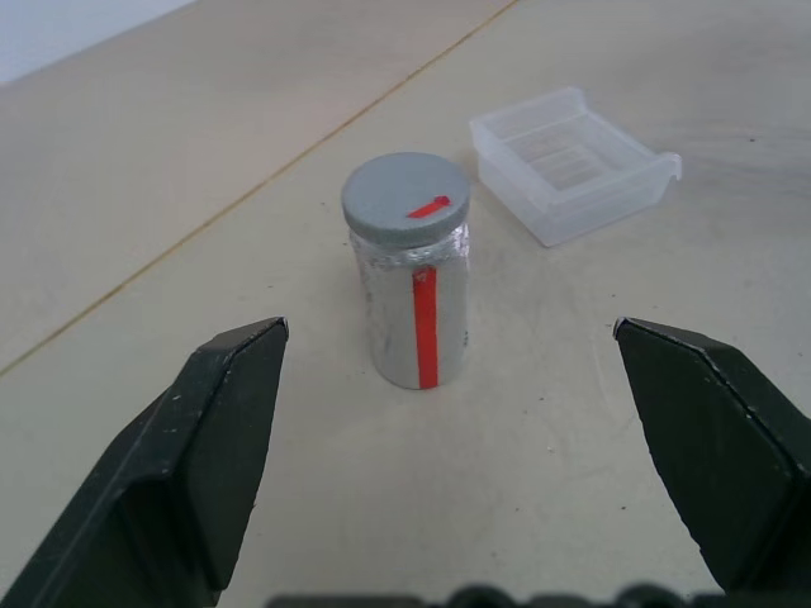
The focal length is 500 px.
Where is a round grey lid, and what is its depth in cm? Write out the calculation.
Location: (403, 199)
Edge pixels: (342, 200), (468, 200)
Size in the image = 468 − 342 = 126 px
Actual size ≈ 4.6 cm
Distance from the camera = focal length × actual size / size in the image = 500 × 4.6 / 126 = 18.3 cm
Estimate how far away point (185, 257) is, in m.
0.327
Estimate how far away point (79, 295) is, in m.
0.314
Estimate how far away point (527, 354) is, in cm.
25.9
